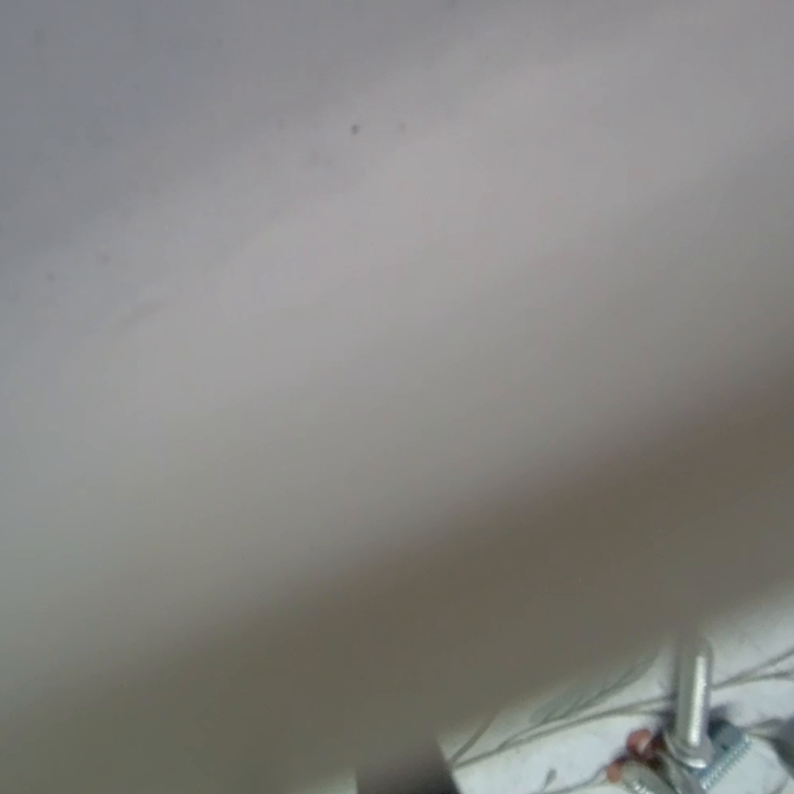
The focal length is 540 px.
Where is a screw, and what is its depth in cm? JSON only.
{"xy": [689, 746], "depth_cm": 9.7}
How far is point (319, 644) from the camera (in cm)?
9.3
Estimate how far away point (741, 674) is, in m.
0.098
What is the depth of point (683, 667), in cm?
9.7
